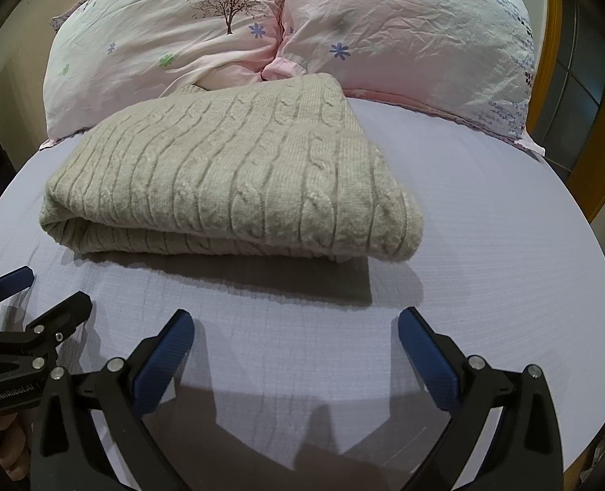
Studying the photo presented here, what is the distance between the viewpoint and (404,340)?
0.100m

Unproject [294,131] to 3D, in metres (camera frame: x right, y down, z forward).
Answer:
(-0.004, -0.058, 0.116)

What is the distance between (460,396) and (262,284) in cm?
10.3

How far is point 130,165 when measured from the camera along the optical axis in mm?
93

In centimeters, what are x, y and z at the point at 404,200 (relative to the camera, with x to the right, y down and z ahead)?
(4.0, -1.8, 8.9)

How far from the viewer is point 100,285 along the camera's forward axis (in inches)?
4.58

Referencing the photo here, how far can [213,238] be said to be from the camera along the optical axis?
113mm

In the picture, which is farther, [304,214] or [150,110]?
[150,110]

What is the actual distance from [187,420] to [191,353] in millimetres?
34

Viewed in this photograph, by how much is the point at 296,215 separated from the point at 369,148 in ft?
0.151

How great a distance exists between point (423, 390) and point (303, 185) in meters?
0.107

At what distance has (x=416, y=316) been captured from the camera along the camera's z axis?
95 millimetres

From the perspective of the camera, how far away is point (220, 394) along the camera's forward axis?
0.294 ft

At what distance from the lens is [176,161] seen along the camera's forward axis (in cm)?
9.6

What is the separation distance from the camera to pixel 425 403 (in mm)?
87

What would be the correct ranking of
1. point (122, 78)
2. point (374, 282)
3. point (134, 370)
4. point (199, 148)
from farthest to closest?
point (122, 78)
point (374, 282)
point (199, 148)
point (134, 370)

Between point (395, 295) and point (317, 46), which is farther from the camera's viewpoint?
point (317, 46)

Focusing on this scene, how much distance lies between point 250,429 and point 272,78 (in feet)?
1.197

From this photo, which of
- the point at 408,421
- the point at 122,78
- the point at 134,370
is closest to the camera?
the point at 134,370

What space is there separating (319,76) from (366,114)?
0.117m

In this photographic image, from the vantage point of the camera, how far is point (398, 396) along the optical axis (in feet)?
0.296

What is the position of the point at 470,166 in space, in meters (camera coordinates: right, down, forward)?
(0.182, -0.085, 0.208)

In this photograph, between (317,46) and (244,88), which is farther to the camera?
(317,46)
